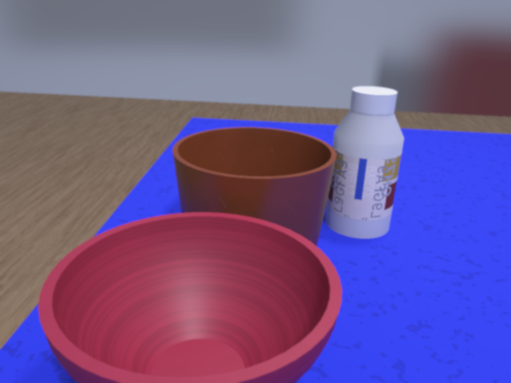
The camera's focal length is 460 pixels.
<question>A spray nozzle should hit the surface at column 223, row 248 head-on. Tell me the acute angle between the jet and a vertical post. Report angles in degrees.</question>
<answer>65</answer>
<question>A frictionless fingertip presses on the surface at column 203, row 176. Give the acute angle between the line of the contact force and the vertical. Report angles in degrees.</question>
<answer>85</answer>
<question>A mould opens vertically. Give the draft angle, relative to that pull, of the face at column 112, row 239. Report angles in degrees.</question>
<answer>7</answer>
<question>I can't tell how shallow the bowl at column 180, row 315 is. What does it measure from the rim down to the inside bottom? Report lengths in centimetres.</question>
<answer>5.1</answer>
